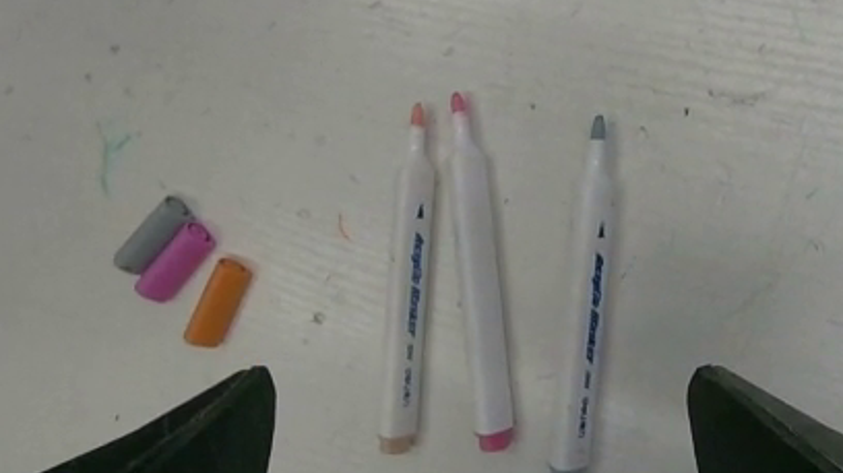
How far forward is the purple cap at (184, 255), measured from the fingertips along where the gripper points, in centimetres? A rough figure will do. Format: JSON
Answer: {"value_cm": 10}
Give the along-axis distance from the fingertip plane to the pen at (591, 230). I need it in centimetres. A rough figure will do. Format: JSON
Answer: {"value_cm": 8}
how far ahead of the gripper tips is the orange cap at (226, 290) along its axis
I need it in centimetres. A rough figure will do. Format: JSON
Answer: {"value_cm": 8}
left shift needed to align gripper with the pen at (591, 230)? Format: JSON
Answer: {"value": false}
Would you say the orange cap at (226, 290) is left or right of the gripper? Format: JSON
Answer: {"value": "left"}
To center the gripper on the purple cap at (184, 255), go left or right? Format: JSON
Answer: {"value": "left"}
